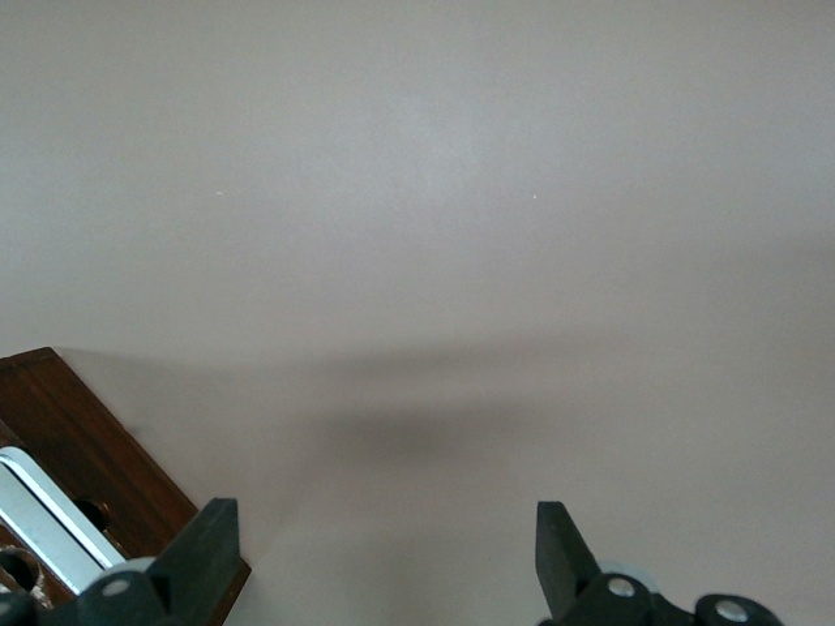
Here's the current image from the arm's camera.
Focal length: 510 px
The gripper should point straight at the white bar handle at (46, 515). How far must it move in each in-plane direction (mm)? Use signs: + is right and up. [-303, -154]
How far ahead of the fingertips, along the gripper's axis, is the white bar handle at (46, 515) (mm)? 241
